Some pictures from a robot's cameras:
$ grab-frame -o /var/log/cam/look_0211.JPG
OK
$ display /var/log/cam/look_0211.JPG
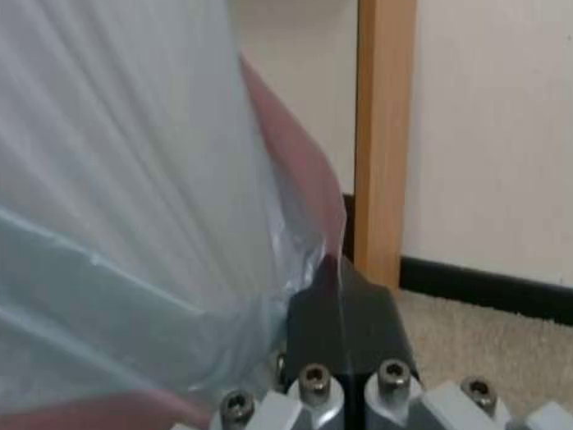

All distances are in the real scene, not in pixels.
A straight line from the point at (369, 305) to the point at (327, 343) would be 2.1 centimetres long.
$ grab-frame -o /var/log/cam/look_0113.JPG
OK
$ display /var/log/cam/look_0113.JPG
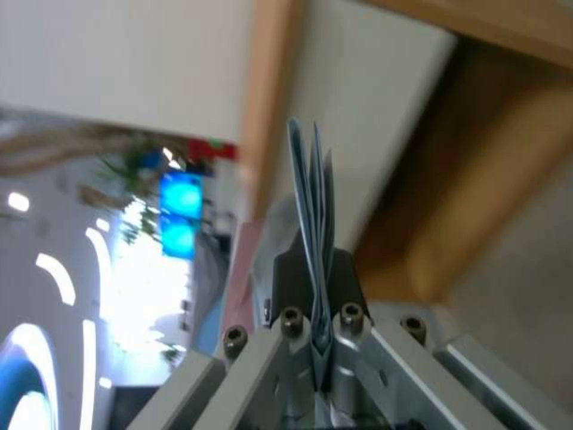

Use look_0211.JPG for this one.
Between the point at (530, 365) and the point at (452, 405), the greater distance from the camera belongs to the point at (530, 365).
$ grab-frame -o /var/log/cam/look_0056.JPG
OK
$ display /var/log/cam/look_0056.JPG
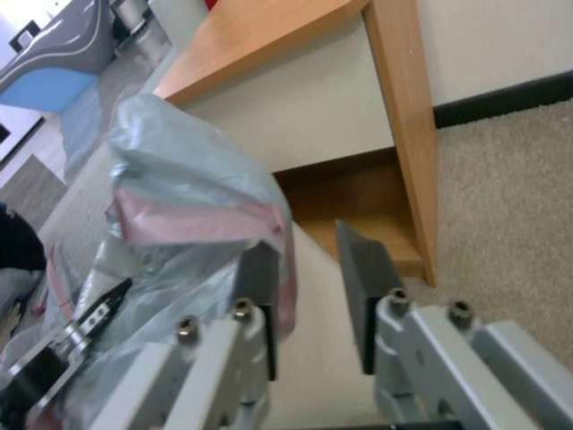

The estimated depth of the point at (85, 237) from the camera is 158.3 centimetres.
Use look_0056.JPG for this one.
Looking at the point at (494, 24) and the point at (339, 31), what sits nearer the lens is the point at (339, 31).
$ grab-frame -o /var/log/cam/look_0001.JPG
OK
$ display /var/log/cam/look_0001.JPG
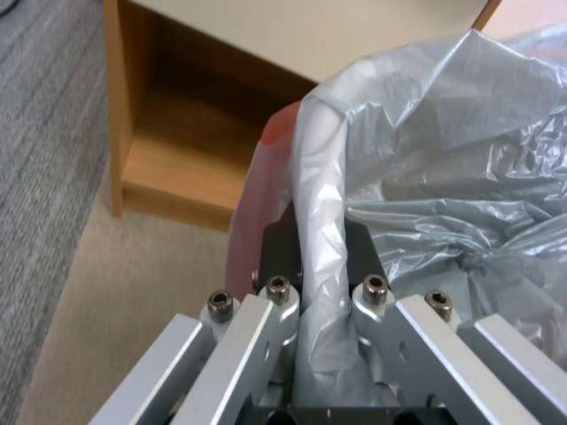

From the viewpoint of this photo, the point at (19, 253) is 38.9 centimetres away.
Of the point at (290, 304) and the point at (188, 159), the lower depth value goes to the point at (290, 304).
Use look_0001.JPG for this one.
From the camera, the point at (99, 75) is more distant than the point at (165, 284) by 15.0 centimetres.
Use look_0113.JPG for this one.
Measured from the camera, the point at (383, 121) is 34.2 centimetres away.
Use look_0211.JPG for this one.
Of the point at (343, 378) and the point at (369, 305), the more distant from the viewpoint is the point at (369, 305).
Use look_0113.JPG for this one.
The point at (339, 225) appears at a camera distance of 43.7 centimetres.
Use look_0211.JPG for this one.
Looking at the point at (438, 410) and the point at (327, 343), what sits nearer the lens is the point at (438, 410).
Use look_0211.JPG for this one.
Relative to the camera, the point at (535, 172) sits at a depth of 65.5 centimetres.
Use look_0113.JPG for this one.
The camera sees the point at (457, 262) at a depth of 56.7 centimetres.
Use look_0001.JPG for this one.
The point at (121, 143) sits 40.0 centimetres from the camera.
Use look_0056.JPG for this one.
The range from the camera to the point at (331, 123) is 43.6 centimetres.
